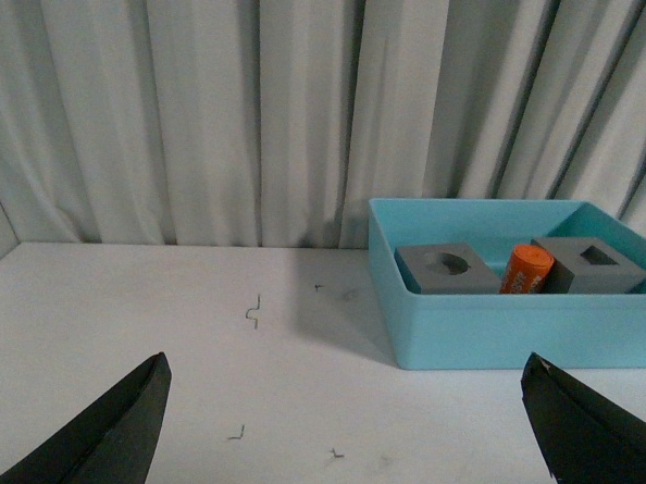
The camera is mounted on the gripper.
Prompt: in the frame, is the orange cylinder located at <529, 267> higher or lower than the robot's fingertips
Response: The orange cylinder located at <529, 267> is higher in the frame.

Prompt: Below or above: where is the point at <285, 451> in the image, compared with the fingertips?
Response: In the image, the point at <285, 451> is below the fingertips.

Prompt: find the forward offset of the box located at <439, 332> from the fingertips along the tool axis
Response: Roughly 26.2 centimeters.

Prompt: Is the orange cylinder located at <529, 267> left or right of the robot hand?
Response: From what I can see, right.

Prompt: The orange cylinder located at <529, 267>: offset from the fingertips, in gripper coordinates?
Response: It's 24.6 centimeters right, 16.7 centimeters down and 33.3 centimeters forward.

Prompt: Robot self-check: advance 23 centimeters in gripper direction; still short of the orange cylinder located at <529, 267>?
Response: Yes.

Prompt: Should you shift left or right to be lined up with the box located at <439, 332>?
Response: Easy: right.

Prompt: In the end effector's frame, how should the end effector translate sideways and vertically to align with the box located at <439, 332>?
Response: The alignment correction needed for the box located at <439, 332> in the gripper's own frame is 13.2 centimeters right and 20.0 centimeters down.

